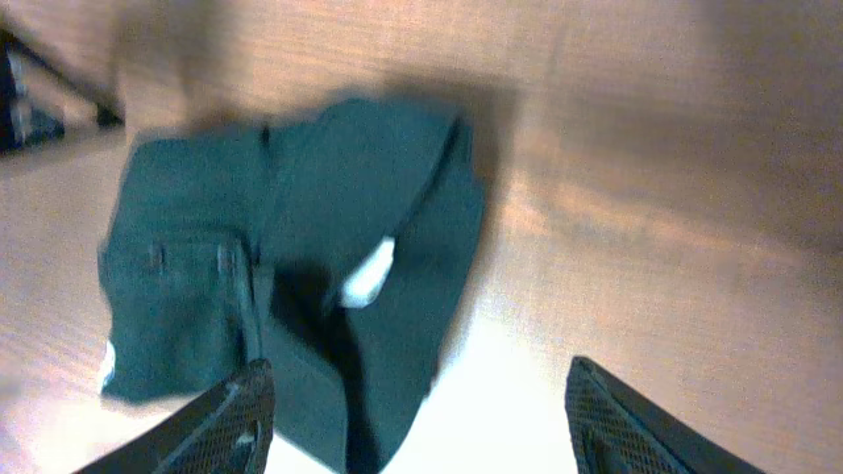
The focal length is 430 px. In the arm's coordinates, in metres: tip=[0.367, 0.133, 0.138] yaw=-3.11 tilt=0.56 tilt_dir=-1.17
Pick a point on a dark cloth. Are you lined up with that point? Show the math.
Dark cloth: at (258, 208)
Going straight down, the gripper lands at: (477, 320)
Offset right in the image: about -0.131 m
Offset up in the image: about 0.065 m
Image right, in the arm's axes = (cos(yaw), sin(yaw)) = (cos(-3.11), sin(-3.11)) = (-1.000, -0.032)
Image up, in the arm's axes = (-sin(yaw), cos(yaw)) = (0.032, -1.000)
Move = offset right * image right + offset up * image up = -0.131 * (-1.000, -0.032) + 0.065 * (0.032, -1.000) = (0.133, -0.061) m
New position = tip + move = (0.367, 0.133) + (0.133, -0.061) = (0.500, 0.072) m
Length of the move = sqrt(0.133^2 + (-0.061)^2) = 0.146 m
Lined up (within 0.02 m)? 0.146 >= 0.02, so no
